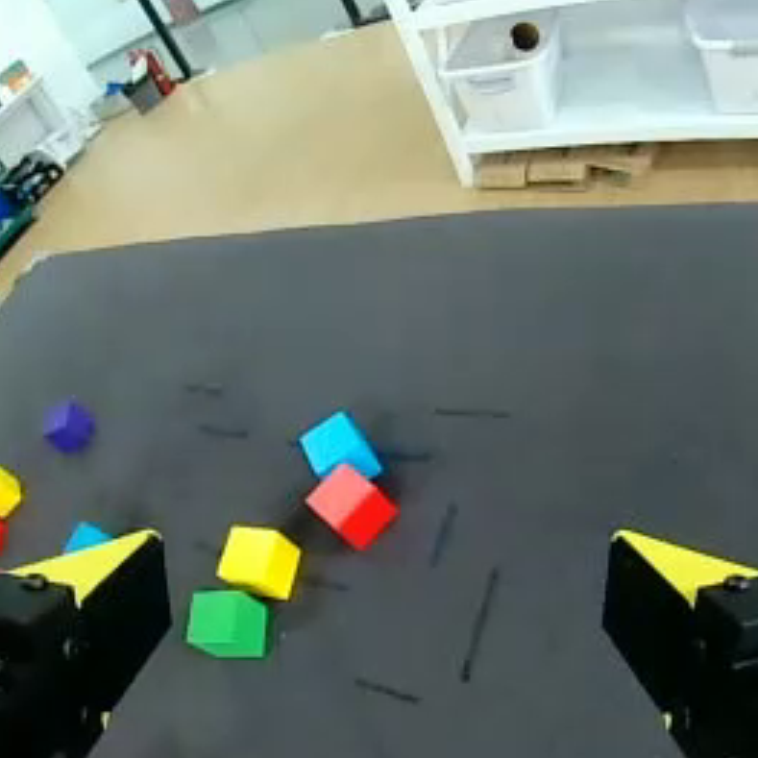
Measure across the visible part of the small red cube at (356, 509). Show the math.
True size ≈ 3.9 cm
Endpoints: (325, 478), (378, 531)
Size in pixels = √((378 - 325)² + (531 - 478)²) = 75 px
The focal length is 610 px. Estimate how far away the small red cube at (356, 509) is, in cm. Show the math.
Depth = focal length · true size / size in pixels = 610 · 3.9 / 75 = 31.7 cm
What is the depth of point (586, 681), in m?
0.22
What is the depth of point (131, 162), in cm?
334.7
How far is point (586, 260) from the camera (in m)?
0.39
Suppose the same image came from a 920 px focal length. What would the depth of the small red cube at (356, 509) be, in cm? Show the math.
Depth = focal length · true size / size in pixels = 920 · 3.9 / 75 = 47.8 cm
